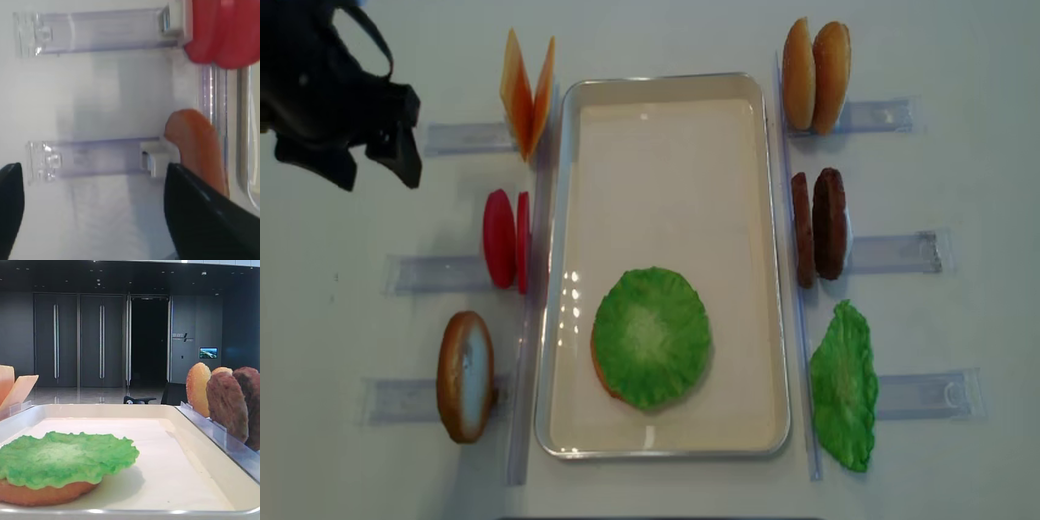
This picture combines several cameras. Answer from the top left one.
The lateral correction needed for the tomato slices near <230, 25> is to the right.
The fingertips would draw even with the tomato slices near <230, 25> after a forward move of 9 centimetres.
